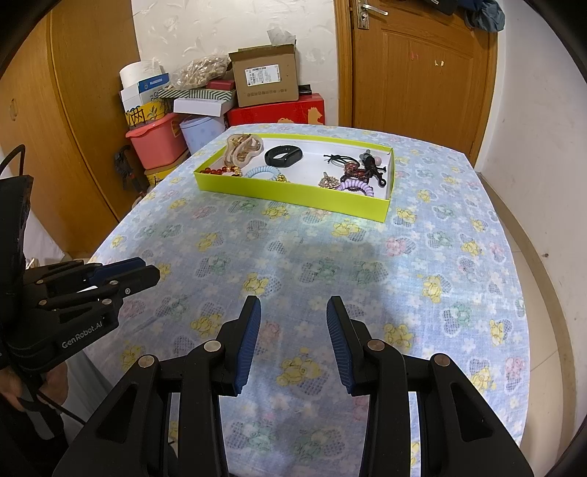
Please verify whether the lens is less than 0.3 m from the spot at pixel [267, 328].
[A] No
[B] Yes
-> [B] Yes
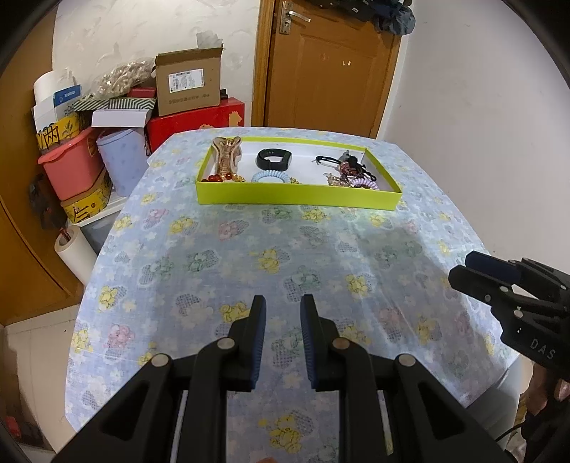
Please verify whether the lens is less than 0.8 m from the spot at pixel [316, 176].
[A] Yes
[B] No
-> [A] Yes
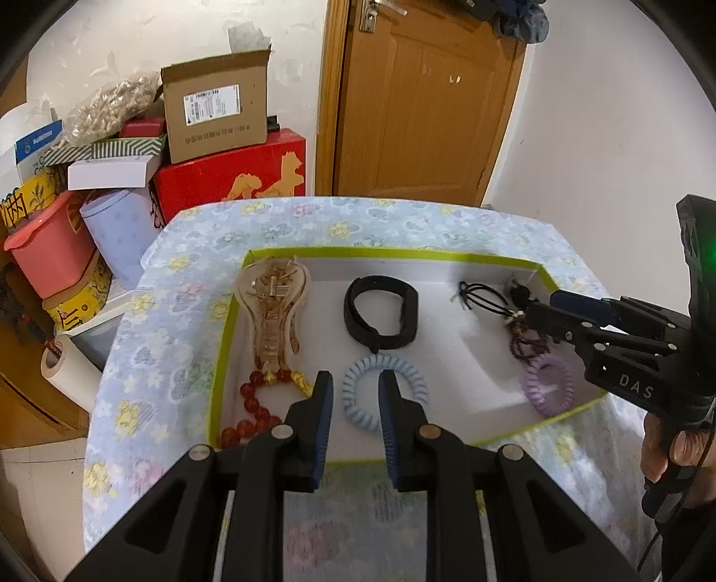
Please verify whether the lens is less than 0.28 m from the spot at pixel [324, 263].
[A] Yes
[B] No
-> [A] Yes
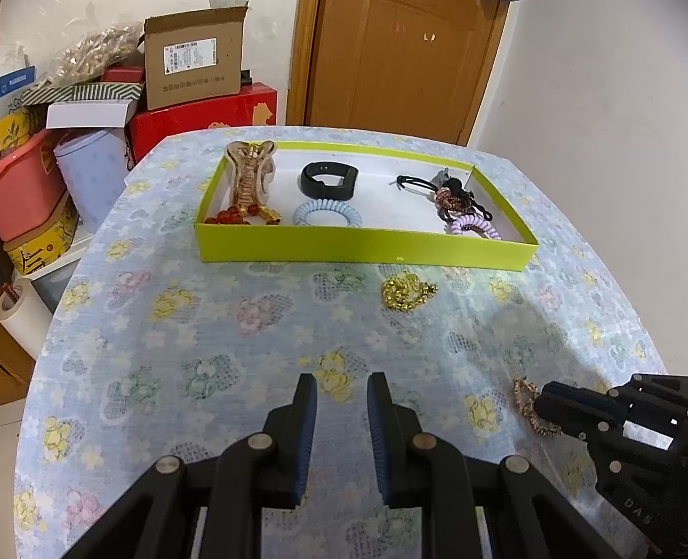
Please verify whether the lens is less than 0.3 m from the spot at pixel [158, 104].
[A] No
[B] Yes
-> [A] No
